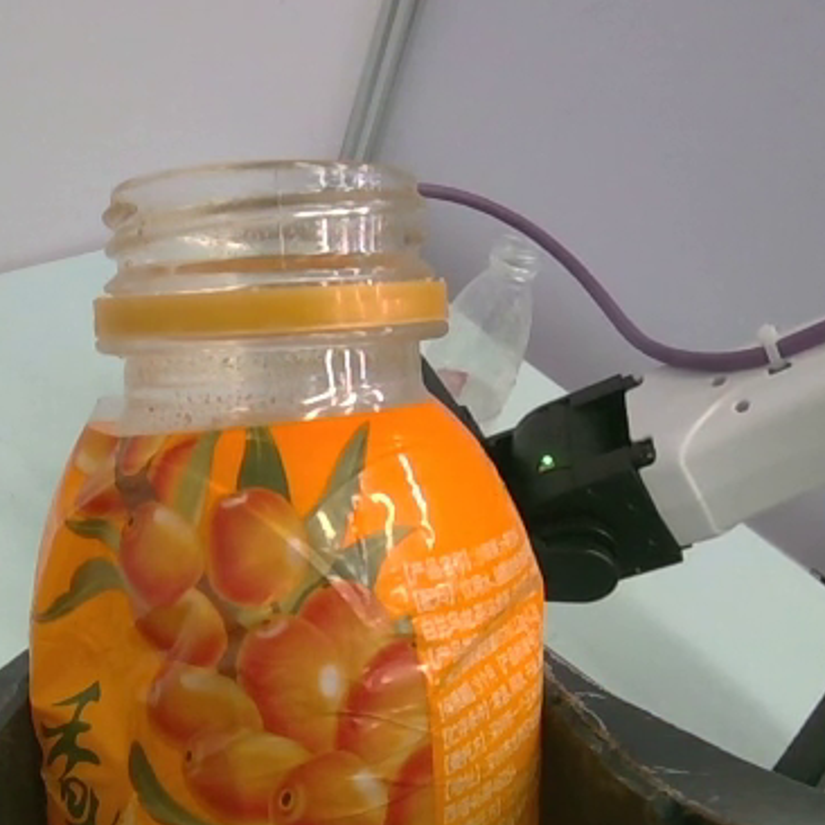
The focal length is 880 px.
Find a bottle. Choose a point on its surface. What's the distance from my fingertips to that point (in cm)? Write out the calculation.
Where the fingertips would meet: pixel (296, 641), depth ≈ 14.9 cm
Bottle: pixel (291, 596), depth ≈ 8.8 cm
Ahead = object depth − fingertip depth = 8.8 − 14.9 = -6.1 cm
Right of the fingertips ≈ 0.0 cm
Down from the fingertips ≈ -1.2 cm
Distance = √(ahead² + right² + down²) = √((-6.1)² + 0.0² + (-1.2)²) = 6.2 cm
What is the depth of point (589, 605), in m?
0.658
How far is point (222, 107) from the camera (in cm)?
82.4
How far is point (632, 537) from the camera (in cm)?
36.9
